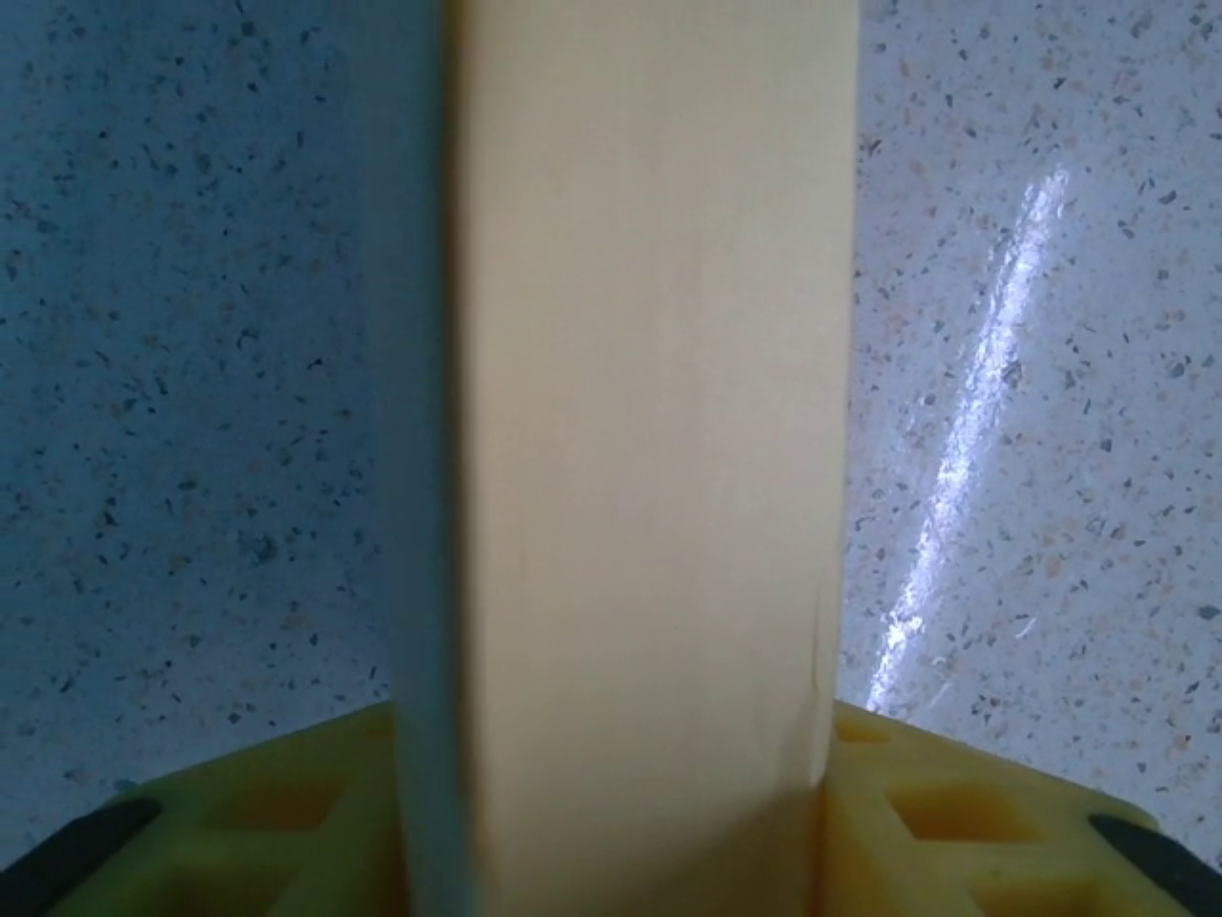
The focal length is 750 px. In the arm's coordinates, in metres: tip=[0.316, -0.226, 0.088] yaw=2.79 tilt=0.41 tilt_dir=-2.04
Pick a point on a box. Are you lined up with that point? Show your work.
Box: at (650, 384)
Going straight down, the gripper lands at: (621, 730)
Gap right in the picture ≈ 0.001 m
Gap up in the picture ≈ 0.042 m
Picture right, in the arm's axes = (cos(yaw), sin(yaw)) = (cos(2.79), sin(2.79)) = (-0.939, 0.344)
Picture up, in the arm's axes = (-sin(yaw), cos(yaw)) = (-0.344, -0.939)
Move = gap right × picture right + gap up × picture up = 0.001 × (-0.939, 0.344) + 0.042 × (-0.344, -0.939) = (-0.015, -0.039) m
New position = tip + move = (0.316, -0.226) + (-0.015, -0.039) = (0.301, -0.265) m
Distance to move = √((-0.015)² + (-0.039)²) = 0.042 m
Lined up (within 0.02 m)? 0.042 ≥ 0.02, so no
